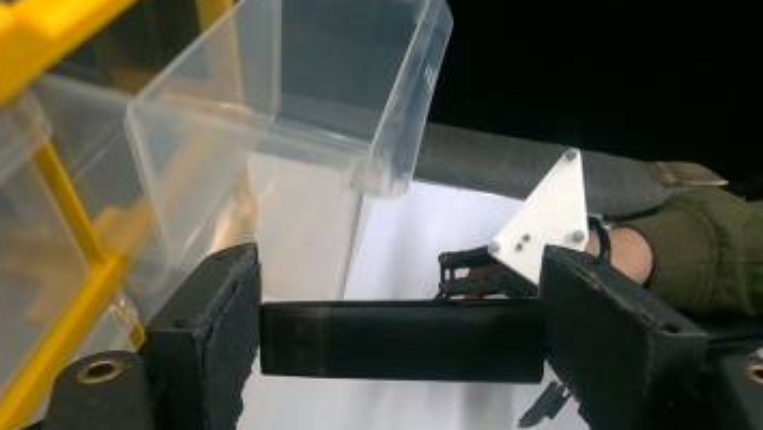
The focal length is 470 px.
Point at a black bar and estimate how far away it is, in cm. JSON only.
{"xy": [402, 340], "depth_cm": 8.2}
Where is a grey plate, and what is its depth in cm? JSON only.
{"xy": [546, 220], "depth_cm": 28.8}
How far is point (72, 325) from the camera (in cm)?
17.1
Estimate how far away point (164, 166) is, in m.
0.14
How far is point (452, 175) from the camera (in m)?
1.41
